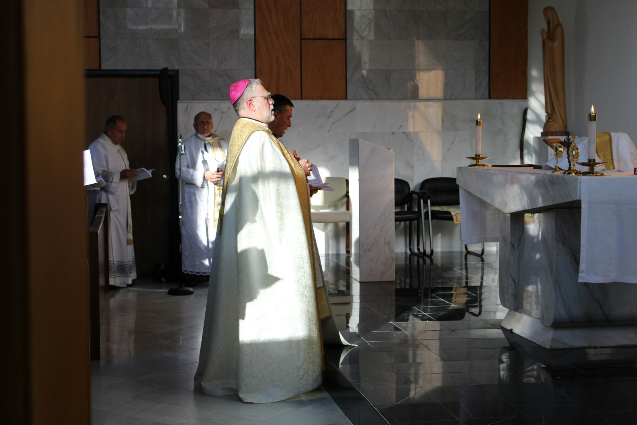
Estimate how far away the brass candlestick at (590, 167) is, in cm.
337.3
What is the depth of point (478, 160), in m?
4.85
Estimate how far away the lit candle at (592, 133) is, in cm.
343.4
